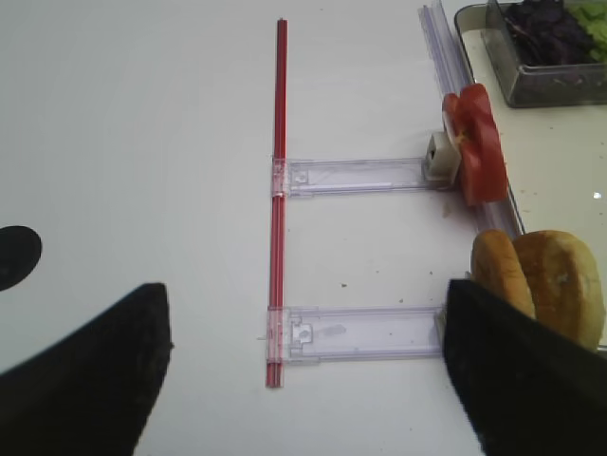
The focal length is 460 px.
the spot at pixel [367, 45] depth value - 51 cm.
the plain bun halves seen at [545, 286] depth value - 28 cm.
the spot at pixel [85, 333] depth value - 9 cm.
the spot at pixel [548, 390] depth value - 8 cm.
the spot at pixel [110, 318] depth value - 10 cm.
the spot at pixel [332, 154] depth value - 42 cm.
